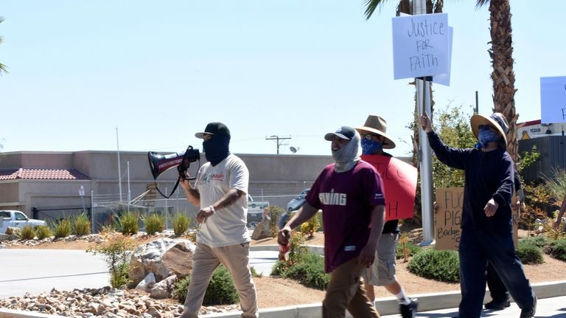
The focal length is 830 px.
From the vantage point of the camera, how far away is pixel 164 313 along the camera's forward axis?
879cm

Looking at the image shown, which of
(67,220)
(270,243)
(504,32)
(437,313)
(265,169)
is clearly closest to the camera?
(437,313)

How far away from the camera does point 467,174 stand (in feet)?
24.5

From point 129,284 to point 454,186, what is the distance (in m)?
10.4

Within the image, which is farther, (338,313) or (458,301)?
(458,301)

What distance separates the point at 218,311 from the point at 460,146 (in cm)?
1232

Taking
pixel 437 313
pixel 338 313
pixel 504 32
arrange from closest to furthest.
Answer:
pixel 338 313
pixel 437 313
pixel 504 32

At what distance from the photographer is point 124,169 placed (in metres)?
53.6

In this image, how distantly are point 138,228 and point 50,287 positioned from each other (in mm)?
16254

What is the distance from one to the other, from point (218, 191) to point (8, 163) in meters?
50.2

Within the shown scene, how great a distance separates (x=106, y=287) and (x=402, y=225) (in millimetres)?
11749

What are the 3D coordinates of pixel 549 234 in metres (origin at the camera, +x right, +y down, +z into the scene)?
(4.65, 1.32, 14.45)

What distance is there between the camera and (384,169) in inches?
309

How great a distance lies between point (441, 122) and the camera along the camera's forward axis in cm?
2194

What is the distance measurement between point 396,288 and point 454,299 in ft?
10.6

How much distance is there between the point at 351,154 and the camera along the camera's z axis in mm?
6156

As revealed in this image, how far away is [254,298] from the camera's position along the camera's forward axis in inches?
286

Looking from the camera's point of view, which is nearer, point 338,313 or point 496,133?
point 338,313

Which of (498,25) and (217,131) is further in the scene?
(498,25)

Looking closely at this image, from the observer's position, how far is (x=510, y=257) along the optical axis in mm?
7094

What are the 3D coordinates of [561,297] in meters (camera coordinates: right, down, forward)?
(3.83, 1.90, 11.37)

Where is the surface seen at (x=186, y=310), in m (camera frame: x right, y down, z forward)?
(-0.85, 1.33, 7.27)

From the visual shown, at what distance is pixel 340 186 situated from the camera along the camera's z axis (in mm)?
6102
